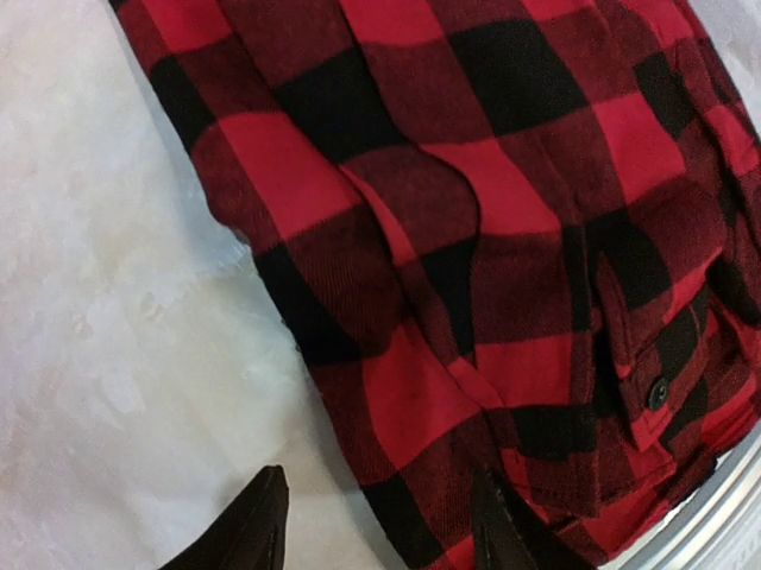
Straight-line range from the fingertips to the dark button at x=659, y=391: 11.2 centimetres.
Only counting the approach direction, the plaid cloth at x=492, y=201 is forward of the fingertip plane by 5.5 centimetres.
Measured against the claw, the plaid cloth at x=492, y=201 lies right.
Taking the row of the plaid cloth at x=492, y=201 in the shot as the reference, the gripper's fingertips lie below it.
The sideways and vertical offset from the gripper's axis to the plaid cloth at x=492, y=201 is 3.5 centimetres right and 5.9 centimetres up.
